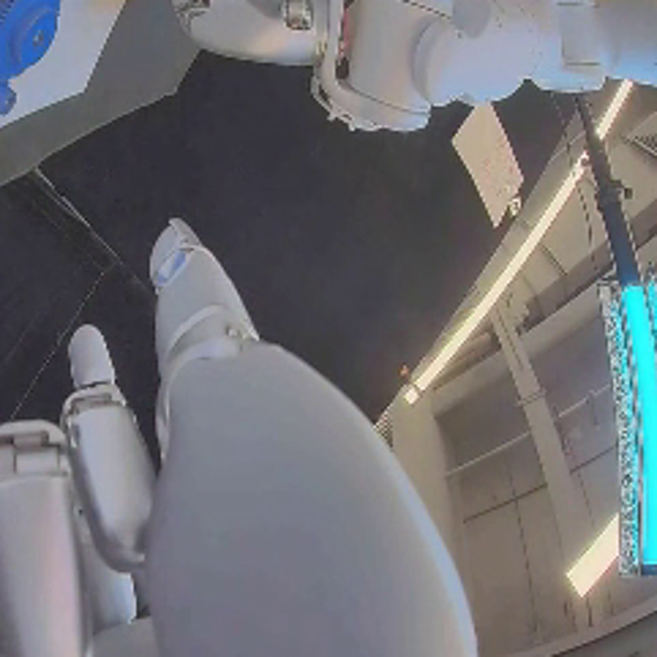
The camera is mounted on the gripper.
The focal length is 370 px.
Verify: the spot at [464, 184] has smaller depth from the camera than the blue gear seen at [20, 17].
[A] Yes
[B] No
[B]

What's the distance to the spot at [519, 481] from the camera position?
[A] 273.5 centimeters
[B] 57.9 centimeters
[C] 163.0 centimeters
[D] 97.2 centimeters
[A]

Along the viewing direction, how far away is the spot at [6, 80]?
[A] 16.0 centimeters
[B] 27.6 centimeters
[A]

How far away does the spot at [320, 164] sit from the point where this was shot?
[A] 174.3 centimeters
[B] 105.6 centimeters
[B]

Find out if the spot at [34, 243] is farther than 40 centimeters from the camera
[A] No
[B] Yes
[B]

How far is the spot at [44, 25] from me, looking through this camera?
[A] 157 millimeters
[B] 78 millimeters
[A]

